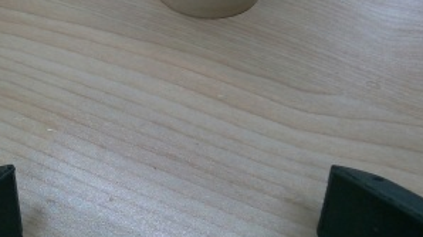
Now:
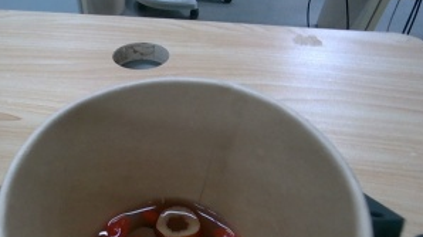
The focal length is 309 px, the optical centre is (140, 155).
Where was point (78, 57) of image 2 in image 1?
out of view
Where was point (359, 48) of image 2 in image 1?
out of view
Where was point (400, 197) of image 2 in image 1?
out of view
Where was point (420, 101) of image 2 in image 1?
out of view
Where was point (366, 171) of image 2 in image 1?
out of view
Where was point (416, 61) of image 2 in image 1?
out of view
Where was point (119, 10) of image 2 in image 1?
out of view
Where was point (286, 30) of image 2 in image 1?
out of view
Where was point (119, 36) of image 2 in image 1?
out of view
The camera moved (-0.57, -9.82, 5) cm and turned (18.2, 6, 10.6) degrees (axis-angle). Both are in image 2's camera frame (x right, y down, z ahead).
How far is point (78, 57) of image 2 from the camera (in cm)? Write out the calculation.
Same point in image 1: out of view, so can't triangulate
Depth by eye ≈ 27.4 cm
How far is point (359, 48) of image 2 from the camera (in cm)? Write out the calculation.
Same point in image 1: out of view, so can't triangulate
Depth by eye ≈ 27.3 cm
